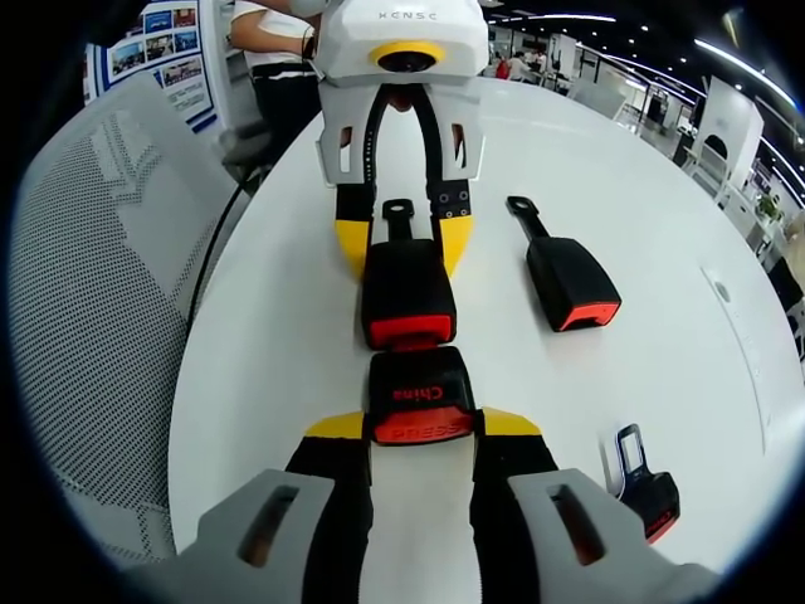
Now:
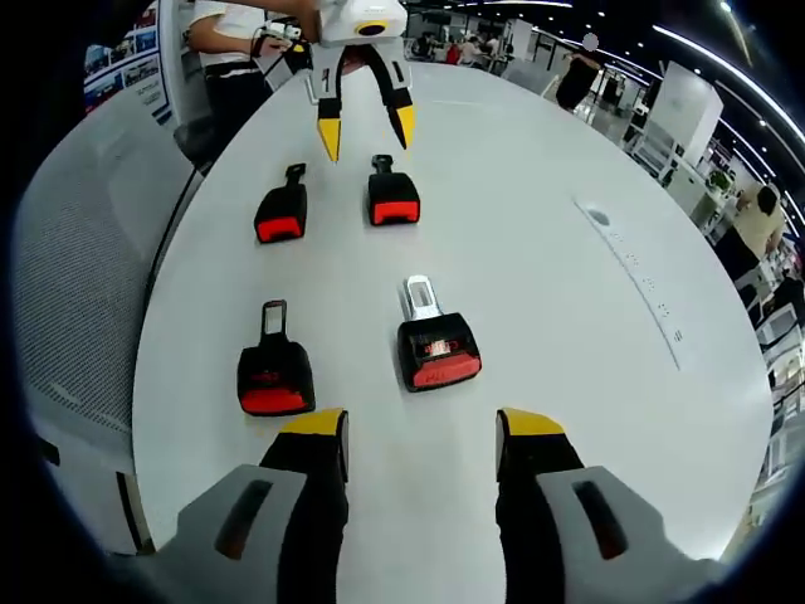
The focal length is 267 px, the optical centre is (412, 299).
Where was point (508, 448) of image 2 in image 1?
on the gripper
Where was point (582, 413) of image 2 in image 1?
out of view
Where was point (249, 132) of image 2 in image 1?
[314, 139]
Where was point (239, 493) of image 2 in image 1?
on the gripper
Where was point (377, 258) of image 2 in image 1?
[571, 384]
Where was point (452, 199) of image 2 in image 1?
[618, 276]
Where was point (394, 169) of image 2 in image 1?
[542, 220]
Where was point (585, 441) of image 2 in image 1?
out of view
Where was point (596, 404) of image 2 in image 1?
out of view
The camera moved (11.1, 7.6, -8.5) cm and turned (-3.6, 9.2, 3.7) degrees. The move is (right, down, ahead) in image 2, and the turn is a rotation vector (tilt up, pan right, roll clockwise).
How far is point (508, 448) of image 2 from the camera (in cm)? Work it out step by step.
Match in image 1: it moves with the camera, so can't triangulate
Estimated depth ≈ 7.7 cm
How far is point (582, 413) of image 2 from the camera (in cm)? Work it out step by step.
Match in image 1: out of view, so can't triangulate
Estimated depth ≈ 17.3 cm
